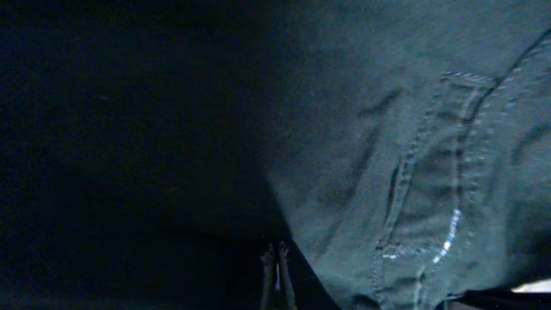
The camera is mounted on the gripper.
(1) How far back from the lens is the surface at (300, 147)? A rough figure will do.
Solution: Approx. 13 centimeters.
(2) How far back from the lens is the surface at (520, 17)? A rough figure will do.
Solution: Approx. 14 centimeters.
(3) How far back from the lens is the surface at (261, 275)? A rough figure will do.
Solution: Approx. 7 centimeters.
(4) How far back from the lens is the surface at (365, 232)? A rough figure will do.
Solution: Approx. 15 centimeters.
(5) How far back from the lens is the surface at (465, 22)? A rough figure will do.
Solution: Approx. 14 centimeters.
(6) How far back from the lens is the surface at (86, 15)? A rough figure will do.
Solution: Approx. 9 centimeters.
